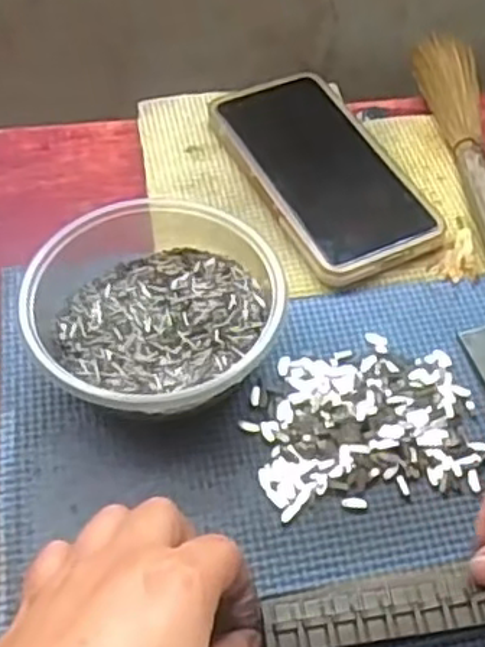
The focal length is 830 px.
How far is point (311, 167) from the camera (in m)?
0.463
